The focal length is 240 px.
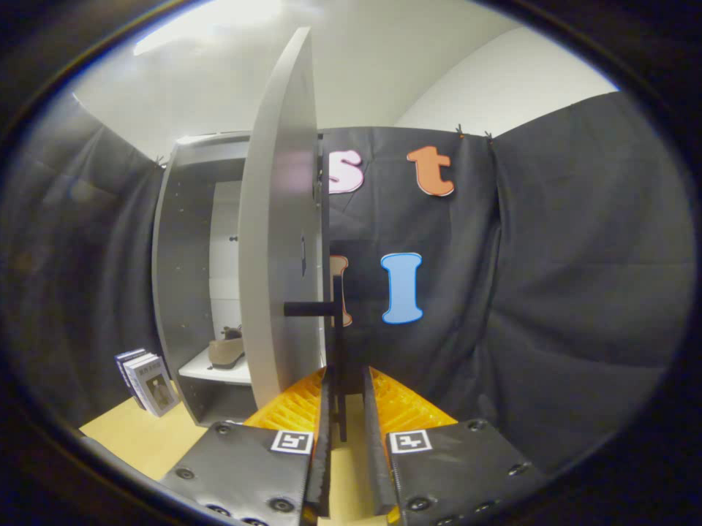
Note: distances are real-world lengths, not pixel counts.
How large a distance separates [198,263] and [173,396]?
0.61m

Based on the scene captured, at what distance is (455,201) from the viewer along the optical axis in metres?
0.90

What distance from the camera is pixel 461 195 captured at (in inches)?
35.25

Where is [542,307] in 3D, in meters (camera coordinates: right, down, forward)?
(0.706, 0.178, 0.664)

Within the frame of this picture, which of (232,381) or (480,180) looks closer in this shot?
(232,381)

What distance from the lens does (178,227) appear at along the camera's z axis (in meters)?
0.47

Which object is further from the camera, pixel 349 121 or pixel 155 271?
pixel 349 121

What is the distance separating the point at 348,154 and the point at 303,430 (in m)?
1.05

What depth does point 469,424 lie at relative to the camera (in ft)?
0.20

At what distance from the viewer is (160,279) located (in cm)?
38.7

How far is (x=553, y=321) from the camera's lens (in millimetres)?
603

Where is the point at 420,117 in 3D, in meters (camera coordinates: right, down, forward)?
(0.563, -1.377, 1.567)

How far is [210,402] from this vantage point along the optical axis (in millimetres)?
496

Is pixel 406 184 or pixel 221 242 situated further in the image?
pixel 406 184

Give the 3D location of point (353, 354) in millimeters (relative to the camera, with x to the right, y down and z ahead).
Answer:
(9, 410, 872)

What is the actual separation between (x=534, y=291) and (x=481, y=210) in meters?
0.44

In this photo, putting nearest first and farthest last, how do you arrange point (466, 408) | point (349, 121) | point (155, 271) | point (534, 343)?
1. point (155, 271)
2. point (534, 343)
3. point (466, 408)
4. point (349, 121)

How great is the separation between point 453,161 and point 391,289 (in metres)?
0.70

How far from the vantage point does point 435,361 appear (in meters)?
0.88

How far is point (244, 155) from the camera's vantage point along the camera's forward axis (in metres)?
0.48

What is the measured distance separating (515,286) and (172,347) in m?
1.13

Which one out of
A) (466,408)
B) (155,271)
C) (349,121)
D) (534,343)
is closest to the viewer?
(155,271)

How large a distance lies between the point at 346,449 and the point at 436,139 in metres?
1.38
